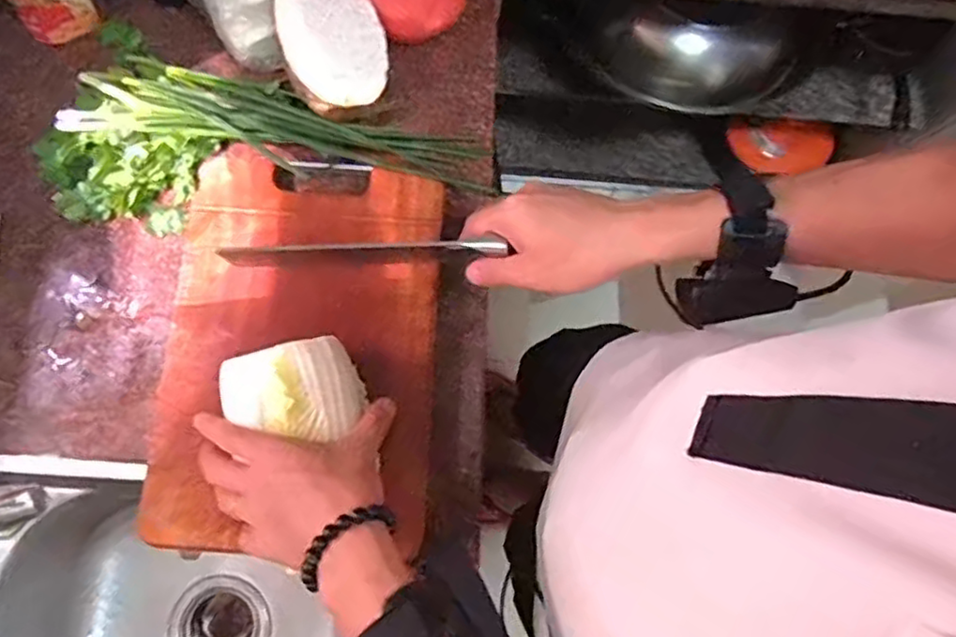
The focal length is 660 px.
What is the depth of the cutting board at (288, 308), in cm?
60.5
